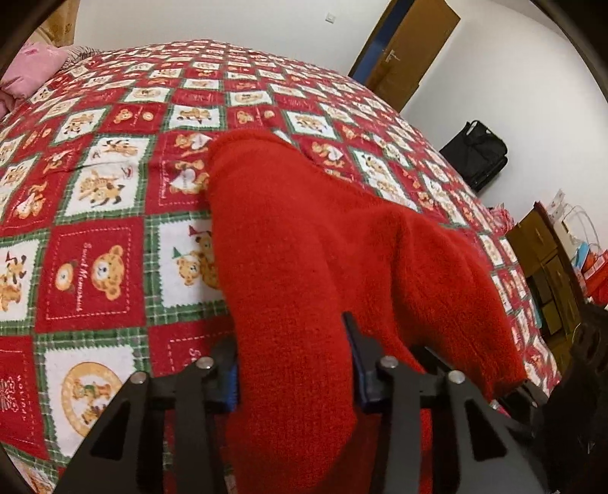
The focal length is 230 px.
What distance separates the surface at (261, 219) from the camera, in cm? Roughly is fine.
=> Approx. 11 centimeters.
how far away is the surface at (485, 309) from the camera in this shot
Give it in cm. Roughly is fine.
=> Approx. 11 centimeters.
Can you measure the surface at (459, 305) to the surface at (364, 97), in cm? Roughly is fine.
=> Approx. 85 centimeters.
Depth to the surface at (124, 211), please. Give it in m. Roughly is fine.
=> Approx. 0.16 meters.
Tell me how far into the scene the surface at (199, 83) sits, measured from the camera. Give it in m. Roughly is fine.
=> Approx. 0.35 meters.
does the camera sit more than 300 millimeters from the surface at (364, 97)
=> Yes.
